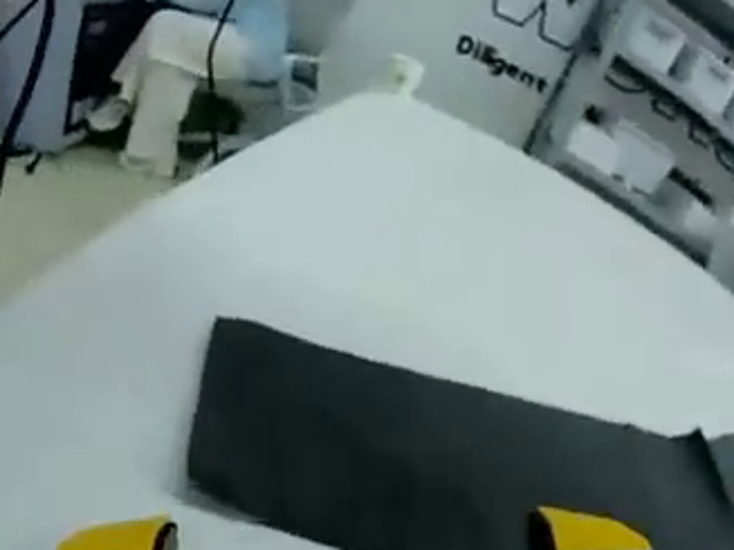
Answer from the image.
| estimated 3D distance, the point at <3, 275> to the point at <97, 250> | 123.8 cm. |
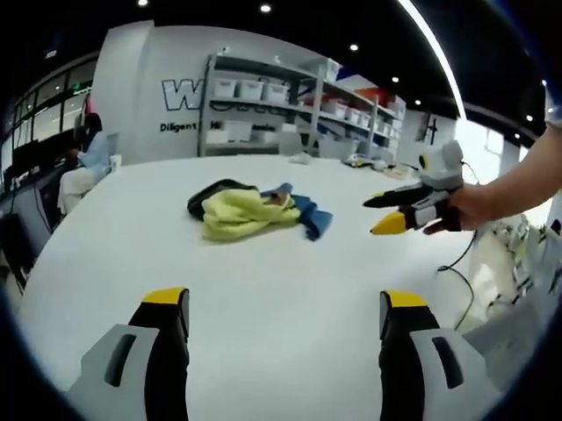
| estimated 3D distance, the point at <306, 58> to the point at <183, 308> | 379.1 cm. |
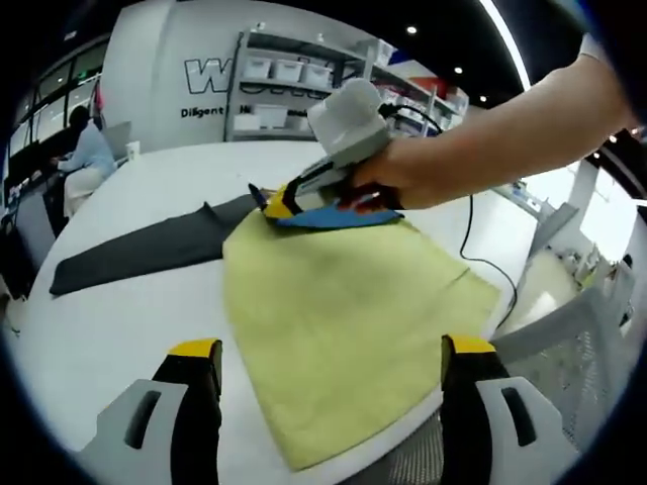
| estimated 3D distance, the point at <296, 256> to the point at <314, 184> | 9.6 cm. |
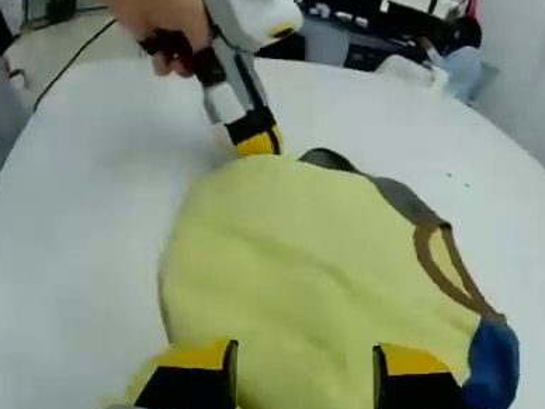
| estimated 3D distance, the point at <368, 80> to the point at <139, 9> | 63.9 cm. |
